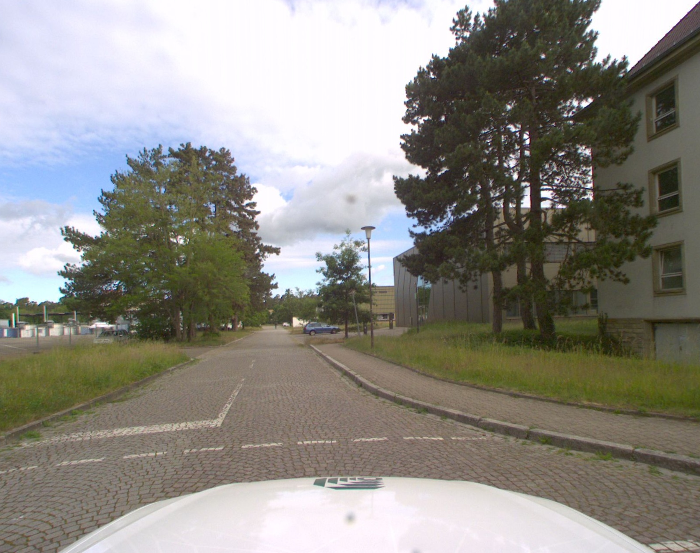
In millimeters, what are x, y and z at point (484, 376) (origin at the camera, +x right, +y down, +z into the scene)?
(2938, 2170, 9108)

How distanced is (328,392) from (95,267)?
33221mm

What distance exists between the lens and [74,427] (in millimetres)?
6894

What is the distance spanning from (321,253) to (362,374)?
64.1ft

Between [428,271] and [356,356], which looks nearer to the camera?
[356,356]

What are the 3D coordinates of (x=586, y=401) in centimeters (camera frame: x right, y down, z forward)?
(385, 202, 680)

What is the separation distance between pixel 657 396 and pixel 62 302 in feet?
131

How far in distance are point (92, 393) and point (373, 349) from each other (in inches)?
423

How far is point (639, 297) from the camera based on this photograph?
66.6 ft

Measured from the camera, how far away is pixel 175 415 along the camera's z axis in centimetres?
715

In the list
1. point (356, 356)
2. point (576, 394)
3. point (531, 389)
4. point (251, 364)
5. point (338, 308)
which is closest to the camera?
point (576, 394)

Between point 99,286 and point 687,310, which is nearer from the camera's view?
point 687,310

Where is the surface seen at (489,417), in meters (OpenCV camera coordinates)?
(2.17, 2.18, 6.45)

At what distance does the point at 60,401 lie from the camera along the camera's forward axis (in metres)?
8.22

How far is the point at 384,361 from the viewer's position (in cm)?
1404

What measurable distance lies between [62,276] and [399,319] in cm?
4006

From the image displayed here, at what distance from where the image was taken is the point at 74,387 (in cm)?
937

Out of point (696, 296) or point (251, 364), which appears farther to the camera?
point (696, 296)

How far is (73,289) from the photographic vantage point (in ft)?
113

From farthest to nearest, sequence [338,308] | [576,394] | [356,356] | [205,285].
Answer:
[205,285] > [338,308] > [356,356] > [576,394]

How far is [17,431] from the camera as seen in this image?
20.6 ft

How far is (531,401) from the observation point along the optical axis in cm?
722

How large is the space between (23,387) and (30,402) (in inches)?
109
